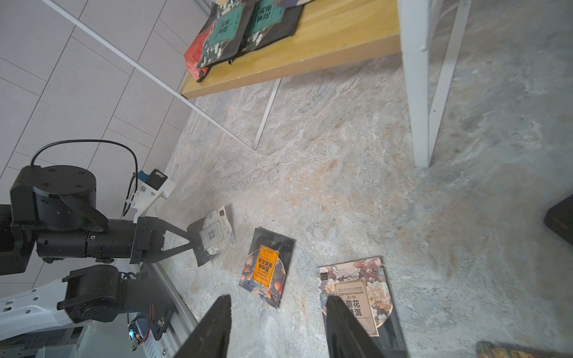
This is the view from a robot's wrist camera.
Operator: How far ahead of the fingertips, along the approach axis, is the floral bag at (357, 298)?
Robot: About 87 mm.
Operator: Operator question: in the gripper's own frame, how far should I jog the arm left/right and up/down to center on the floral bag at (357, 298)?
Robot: Go 87 mm to the right and 111 mm down.
